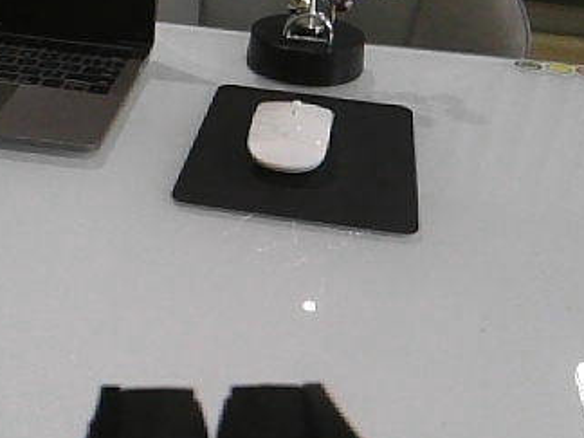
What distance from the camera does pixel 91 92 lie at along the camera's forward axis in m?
0.69

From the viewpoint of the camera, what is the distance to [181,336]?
46.3 centimetres

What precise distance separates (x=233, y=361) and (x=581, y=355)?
0.19m

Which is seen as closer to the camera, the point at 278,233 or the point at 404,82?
the point at 278,233

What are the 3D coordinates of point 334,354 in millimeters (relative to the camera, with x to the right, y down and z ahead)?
(22, 70, 466)

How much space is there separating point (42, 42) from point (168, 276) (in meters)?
0.36

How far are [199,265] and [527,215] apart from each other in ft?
0.77

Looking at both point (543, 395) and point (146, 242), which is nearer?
point (543, 395)

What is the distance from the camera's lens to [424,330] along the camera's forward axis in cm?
49.4

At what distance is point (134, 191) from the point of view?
585 millimetres

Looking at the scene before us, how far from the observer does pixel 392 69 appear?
2.711ft

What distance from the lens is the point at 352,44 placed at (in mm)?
789

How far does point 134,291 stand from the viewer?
19.36 inches

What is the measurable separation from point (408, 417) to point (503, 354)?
0.08 m

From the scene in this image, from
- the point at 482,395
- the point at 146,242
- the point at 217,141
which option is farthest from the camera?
the point at 217,141

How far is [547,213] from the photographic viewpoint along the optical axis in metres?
0.63

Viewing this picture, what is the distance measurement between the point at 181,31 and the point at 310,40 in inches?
5.85

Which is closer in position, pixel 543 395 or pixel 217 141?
pixel 543 395

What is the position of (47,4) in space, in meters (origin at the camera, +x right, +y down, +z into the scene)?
(-0.219, -0.193, 0.781)

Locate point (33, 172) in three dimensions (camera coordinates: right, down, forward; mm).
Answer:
(-177, -32, 593)

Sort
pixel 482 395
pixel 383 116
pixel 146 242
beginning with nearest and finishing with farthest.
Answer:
1. pixel 482 395
2. pixel 146 242
3. pixel 383 116

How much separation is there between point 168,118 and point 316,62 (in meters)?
0.15

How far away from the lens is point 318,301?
50.5cm
